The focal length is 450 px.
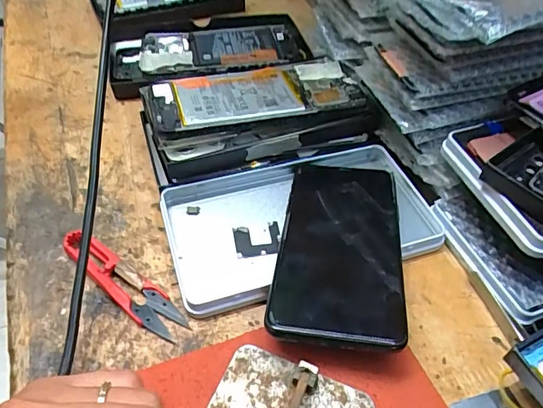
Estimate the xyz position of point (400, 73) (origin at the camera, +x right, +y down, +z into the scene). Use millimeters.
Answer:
(89, -90, 308)

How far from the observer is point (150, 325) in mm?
268

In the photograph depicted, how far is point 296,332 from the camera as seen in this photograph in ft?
0.779

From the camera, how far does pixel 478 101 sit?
0.305 metres

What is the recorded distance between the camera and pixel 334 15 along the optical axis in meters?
0.372

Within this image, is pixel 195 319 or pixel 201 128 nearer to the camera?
pixel 195 319

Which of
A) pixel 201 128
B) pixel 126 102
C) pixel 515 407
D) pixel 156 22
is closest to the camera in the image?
pixel 515 407

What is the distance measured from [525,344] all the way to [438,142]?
0.474 ft

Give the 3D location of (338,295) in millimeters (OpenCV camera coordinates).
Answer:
(38, 52, 255)

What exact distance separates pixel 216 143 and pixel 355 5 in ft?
0.497

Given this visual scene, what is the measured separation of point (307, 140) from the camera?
34.4 centimetres

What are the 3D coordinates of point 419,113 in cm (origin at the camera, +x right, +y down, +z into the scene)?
(10.0, -6.1, 30.3)

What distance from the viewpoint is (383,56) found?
0.323m

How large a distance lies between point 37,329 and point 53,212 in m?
0.091

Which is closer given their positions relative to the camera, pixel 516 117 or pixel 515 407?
pixel 515 407

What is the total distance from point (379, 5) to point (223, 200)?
186mm

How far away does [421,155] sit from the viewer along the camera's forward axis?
1.045 ft

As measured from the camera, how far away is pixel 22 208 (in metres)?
0.322

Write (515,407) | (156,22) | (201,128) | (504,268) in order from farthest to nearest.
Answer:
1. (156,22)
2. (201,128)
3. (504,268)
4. (515,407)

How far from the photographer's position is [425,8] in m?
0.261

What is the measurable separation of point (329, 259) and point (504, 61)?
0.171m

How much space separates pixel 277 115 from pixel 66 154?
175mm

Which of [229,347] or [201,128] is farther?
[201,128]
